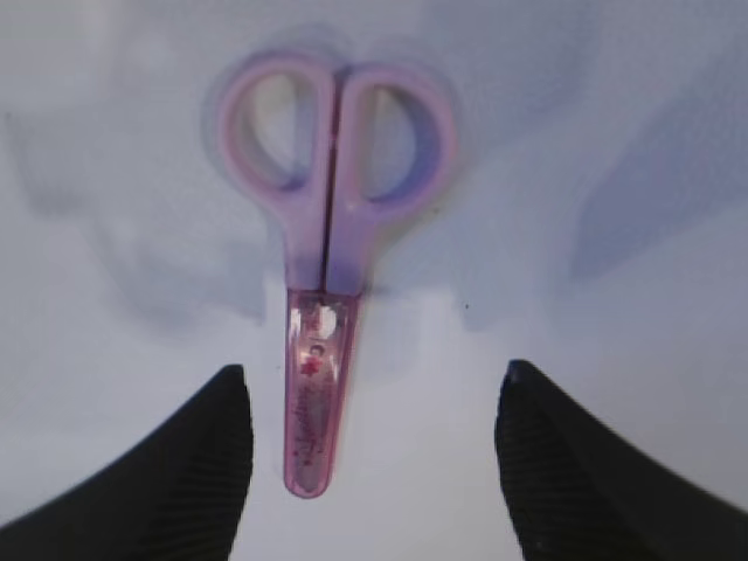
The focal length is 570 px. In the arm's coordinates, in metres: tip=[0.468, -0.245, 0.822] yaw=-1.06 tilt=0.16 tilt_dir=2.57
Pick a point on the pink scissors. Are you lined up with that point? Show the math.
Pink scissors: at (326, 250)
Spot straight below the gripper: (386, 299)
Error right in the image ≈ -0.015 m
Error up in the image ≈ 0.015 m
Image right, in the arm's axes = (cos(yaw), sin(yaw)) = (cos(-1.06), sin(-1.06)) = (0.489, -0.872)
Image up, in the arm's axes = (-sin(yaw), cos(yaw)) = (0.872, 0.489)
Move = error right · image right + error up · image up = -0.015 · (0.489, -0.872) + 0.015 · (0.872, 0.489) = (0.006, 0.020) m
New position = tip + move = (0.468, -0.245) + (0.006, 0.020) = (0.474, -0.225) m
Length of the move = √(0.006² + 0.020²) = 0.021 m
Lined up (within 0.02 m)? 0.021 ≥ 0.02, so no
